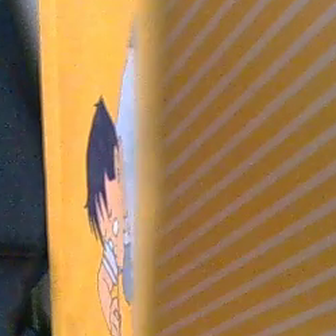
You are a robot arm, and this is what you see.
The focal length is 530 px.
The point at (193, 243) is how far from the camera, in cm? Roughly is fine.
about 13 centimeters
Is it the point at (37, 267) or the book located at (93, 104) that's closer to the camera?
the book located at (93, 104)
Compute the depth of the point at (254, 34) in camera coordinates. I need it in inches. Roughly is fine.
about 4 inches
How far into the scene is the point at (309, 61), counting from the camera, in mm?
about 106 millimeters
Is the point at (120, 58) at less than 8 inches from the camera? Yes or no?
yes
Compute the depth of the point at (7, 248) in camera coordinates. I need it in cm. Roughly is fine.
about 16 centimeters
